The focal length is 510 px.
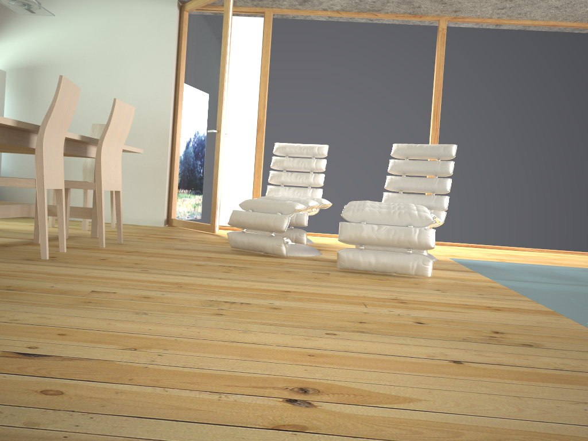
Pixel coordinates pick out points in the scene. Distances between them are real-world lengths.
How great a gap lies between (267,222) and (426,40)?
314 cm

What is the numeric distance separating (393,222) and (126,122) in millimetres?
2036

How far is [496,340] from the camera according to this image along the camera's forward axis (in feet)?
5.71

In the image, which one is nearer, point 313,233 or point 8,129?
point 8,129

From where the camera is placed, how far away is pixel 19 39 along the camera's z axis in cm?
557

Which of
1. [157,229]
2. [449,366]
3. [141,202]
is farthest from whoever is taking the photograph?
[141,202]

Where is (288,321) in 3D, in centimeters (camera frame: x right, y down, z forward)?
(-2, 41, 180)

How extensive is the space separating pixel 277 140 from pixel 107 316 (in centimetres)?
405

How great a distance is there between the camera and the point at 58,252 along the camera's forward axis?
10.2 feet

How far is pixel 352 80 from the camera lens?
5530mm

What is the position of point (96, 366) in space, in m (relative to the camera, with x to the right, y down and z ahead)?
(-0.48, 0.39, 1.24)

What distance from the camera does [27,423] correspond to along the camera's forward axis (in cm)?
94

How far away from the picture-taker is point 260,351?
1451 millimetres

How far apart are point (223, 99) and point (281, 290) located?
299cm

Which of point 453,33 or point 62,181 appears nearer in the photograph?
point 62,181

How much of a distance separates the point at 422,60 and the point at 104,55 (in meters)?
3.44

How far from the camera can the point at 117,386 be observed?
1131 millimetres

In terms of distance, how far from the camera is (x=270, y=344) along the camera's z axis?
59.7 inches

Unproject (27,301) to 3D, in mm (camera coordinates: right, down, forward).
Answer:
(-968, 348, 1848)

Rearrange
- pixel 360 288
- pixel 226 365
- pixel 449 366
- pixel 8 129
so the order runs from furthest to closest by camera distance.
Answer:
1. pixel 8 129
2. pixel 360 288
3. pixel 449 366
4. pixel 226 365

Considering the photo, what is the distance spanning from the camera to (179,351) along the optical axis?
1.40 m

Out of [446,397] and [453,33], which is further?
[453,33]

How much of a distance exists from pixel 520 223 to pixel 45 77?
5.39 m
